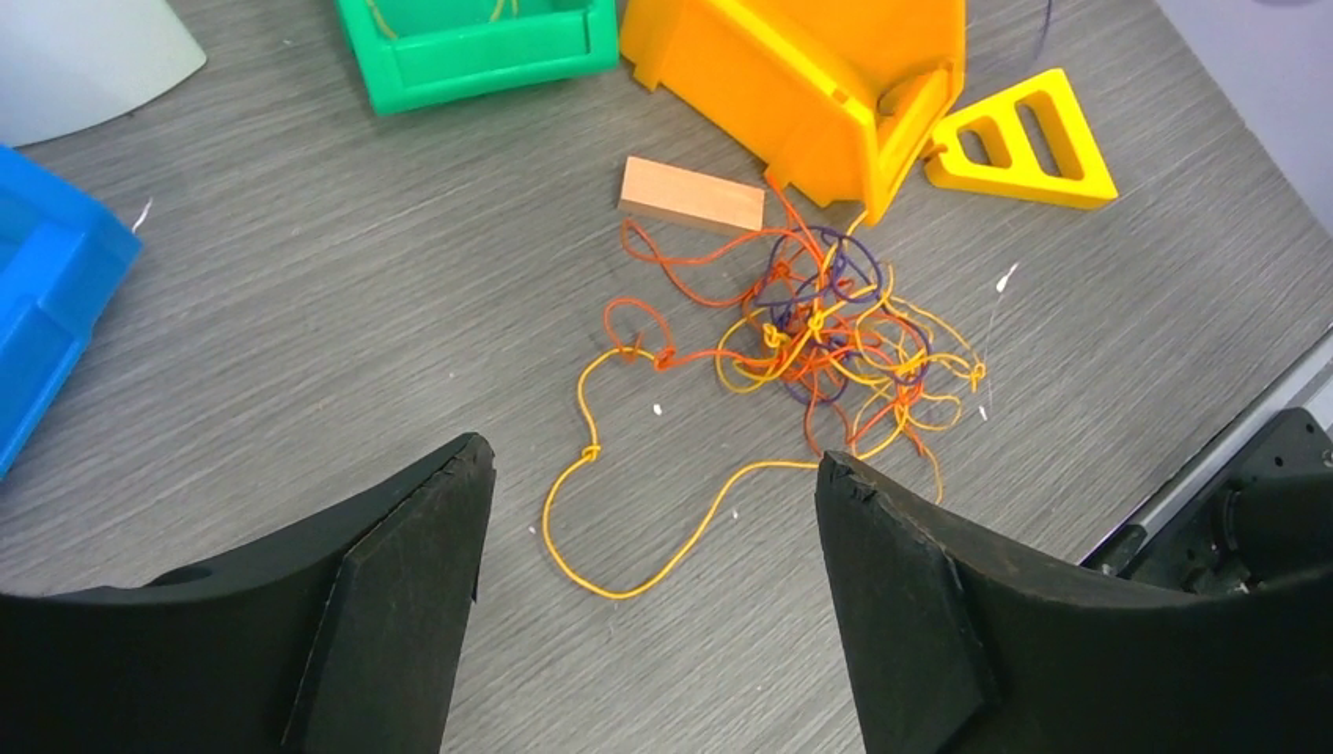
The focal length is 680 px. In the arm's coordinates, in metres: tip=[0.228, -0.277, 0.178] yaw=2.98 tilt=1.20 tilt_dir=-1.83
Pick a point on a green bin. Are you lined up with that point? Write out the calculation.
Green bin: pixel (447, 51)
Where the gripper would land if it went straight down: (563, 530)
Offset right in the picture ~ -0.067 m
Offset up in the picture ~ 0.204 m
Picture right, in the arm's axes = (cos(yaw), sin(yaw)) = (cos(2.98), sin(2.98)) = (-0.987, 0.161)
Picture up, in the arm's axes = (-sin(yaw), cos(yaw)) = (-0.161, -0.987)
Move = offset right * picture right + offset up * picture up = -0.067 * (-0.987, 0.161) + 0.204 * (-0.161, -0.987) = (0.033, -0.212) m
Goal = tip + move = (0.228, -0.277) + (0.033, -0.212) = (0.261, -0.489) m
Length of the move = sqrt(0.033**2 + (-0.212)**2) = 0.215 m
Lined up (within 0.02 m)? 0.215 >= 0.02, so no
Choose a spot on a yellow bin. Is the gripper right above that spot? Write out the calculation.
Yellow bin: pixel (826, 79)
Where the gripper would land if it went straight down: (563, 530)
Offset right in the picture ~ 0.100 m
Offset up in the picture ~ 0.196 m
Picture right, in the arm's axes = (cos(yaw), sin(yaw)) = (cos(2.98), sin(2.98)) = (-0.987, 0.161)
Picture up, in the arm's axes = (-sin(yaw), cos(yaw)) = (-0.161, -0.987)
Move = offset right * picture right + offset up * picture up = 0.100 * (-0.987, 0.161) + 0.196 * (-0.161, -0.987) = (-0.130, -0.177) m
Goal = tip + move = (0.228, -0.277) + (-0.130, -0.177) = (0.098, -0.454) m
Length of the move = sqrt((-0.130)**2 + (-0.177)**2) = 0.220 m
Lined up (within 0.02 m)? 0.220 >= 0.02, so no
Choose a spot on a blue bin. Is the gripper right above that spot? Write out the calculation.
Blue bin: pixel (66, 244)
Where the gripper would land if it went straight down: (563, 530)
Offset right in the picture ~ -0.180 m
Offset up in the picture ~ 0.086 m
Picture right, in the arm's axes = (cos(yaw), sin(yaw)) = (cos(2.98), sin(2.98)) = (-0.987, 0.161)
Picture up, in the arm's axes = (-sin(yaw), cos(yaw)) = (-0.161, -0.987)
Move = offset right * picture right + offset up * picture up = -0.180 * (-0.987, 0.161) + 0.086 * (-0.161, -0.987) = (0.164, -0.114) m
Goal = tip + move = (0.228, -0.277) + (0.164, -0.114) = (0.392, -0.391) m
Length of the move = sqrt(0.164**2 + (-0.114)**2) = 0.200 m
Lined up (within 0.02 m)? 0.200 >= 0.02, so no
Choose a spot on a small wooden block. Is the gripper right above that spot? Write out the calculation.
Small wooden block: pixel (673, 195)
Where the gripper would land if it went straight down: (563, 530)
Offset right in the picture ~ 0.047 m
Offset up in the picture ~ 0.168 m
Picture right, in the arm's axes = (cos(yaw), sin(yaw)) = (cos(2.98), sin(2.98)) = (-0.987, 0.161)
Picture up, in the arm's axes = (-sin(yaw), cos(yaw)) = (-0.161, -0.987)
Move = offset right * picture right + offset up * picture up = 0.047 * (-0.987, 0.161) + 0.168 * (-0.161, -0.987) = (-0.073, -0.158) m
Goal = tip + move = (0.228, -0.277) + (-0.073, -0.158) = (0.155, -0.435) m
Length of the move = sqrt((-0.073)**2 + (-0.158)**2) = 0.174 m
Lined up (within 0.02 m)? 0.174 >= 0.02, so no
